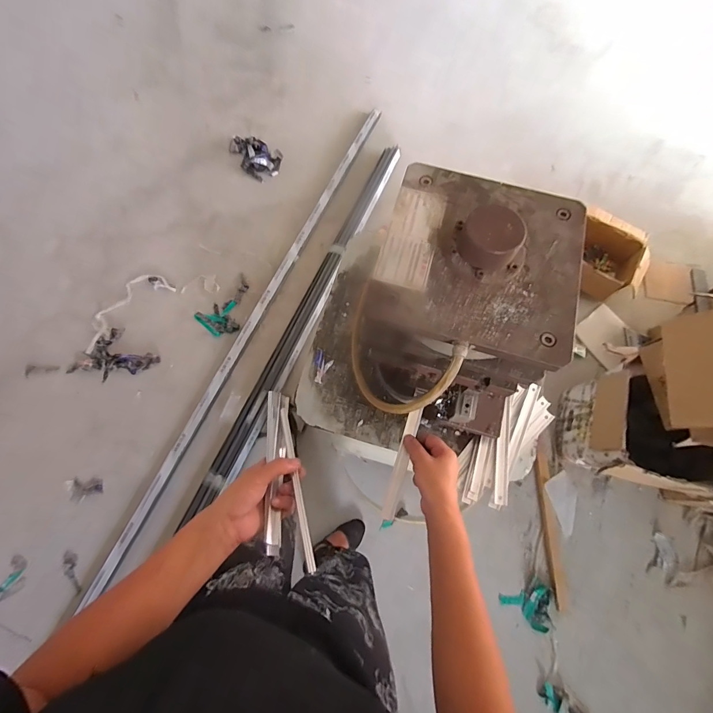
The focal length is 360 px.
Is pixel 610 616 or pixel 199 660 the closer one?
pixel 199 660

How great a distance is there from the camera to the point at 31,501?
1.401 meters

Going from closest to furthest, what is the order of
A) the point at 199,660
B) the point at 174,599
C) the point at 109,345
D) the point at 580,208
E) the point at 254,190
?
the point at 199,660 < the point at 174,599 < the point at 580,208 < the point at 109,345 < the point at 254,190

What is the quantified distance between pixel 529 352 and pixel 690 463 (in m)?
1.309

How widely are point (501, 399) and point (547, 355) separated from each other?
22.5 centimetres

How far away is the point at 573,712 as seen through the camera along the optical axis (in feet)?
3.813

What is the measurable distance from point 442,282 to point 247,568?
51.5 cm

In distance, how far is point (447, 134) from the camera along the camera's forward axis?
225.0cm

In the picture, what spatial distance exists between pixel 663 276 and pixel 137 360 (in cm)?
243.6

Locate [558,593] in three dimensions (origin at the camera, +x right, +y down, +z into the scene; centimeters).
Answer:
(70.9, 83.2, 126.9)

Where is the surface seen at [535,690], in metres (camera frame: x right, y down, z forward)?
(0.591, 1.102, 1.195)

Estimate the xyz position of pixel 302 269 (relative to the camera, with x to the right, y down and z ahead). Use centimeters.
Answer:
(-25.5, -41.3, 171.0)

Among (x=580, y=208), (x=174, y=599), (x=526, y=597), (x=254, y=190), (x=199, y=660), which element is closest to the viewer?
(x=199, y=660)

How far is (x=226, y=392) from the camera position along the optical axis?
4.957ft

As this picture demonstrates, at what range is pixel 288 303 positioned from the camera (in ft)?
5.387

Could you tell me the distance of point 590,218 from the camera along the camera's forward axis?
166.5 centimetres

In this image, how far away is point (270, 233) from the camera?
1.778m

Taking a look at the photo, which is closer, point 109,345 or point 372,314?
point 372,314

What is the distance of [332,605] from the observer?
529mm

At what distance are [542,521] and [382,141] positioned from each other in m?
1.919

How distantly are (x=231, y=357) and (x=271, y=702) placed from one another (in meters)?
1.399

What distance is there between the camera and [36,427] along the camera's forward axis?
1.503m

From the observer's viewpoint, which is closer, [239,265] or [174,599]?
[174,599]
